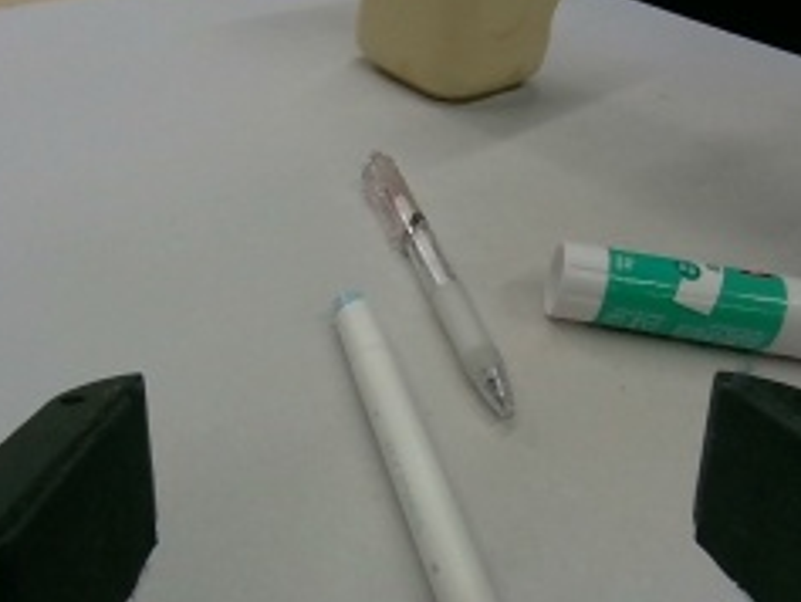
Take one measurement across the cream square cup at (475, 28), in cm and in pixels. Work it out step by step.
Actual span ≈ 9.7 cm
Endpoints: (359, 28), (549, 28)
Span in the image = 549 - 359 = 190 px
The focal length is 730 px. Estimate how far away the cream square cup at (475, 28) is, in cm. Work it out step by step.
Depth = focal length × actual span / span in the image = 730 × 9.7 / 190 = 37.3 cm
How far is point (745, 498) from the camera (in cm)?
8.6
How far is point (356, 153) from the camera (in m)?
0.32
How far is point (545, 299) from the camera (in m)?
0.24
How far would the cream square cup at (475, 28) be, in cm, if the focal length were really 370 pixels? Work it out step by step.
Depth = focal length × actual span / span in the image = 370 × 9.7 / 190 = 18.9 cm
